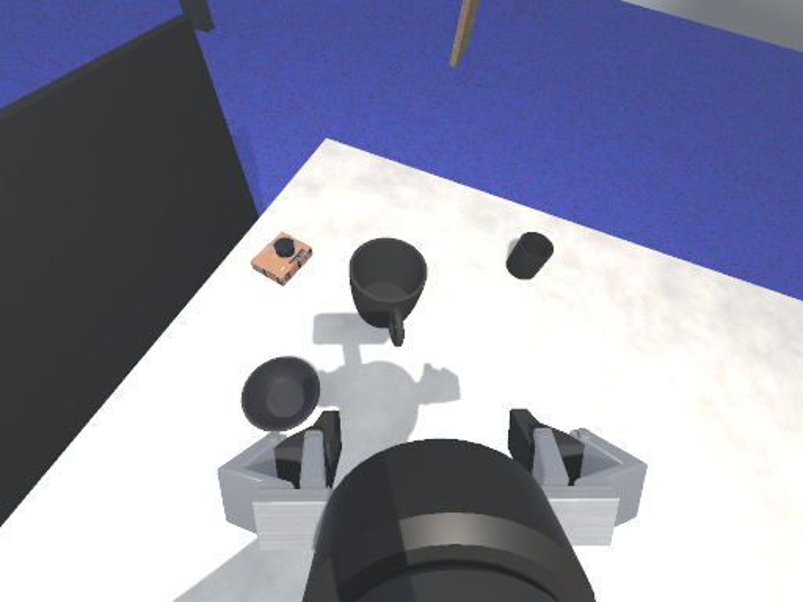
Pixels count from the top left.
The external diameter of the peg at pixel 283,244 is 0.028 metres.
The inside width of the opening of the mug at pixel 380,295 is 0.089 metres.
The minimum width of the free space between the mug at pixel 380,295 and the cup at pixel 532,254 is 0.169 metres.
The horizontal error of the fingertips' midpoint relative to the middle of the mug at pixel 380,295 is 0.219 metres.
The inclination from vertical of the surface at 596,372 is 90 degrees.
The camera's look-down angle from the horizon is 59 degrees.
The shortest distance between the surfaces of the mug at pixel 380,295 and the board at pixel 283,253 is 0.094 metres.
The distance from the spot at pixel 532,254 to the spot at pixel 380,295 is 0.267 metres.
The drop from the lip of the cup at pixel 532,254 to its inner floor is 0.055 metres.
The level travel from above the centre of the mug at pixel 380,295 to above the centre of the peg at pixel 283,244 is 0.165 metres.
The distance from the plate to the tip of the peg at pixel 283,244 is 0.014 metres.
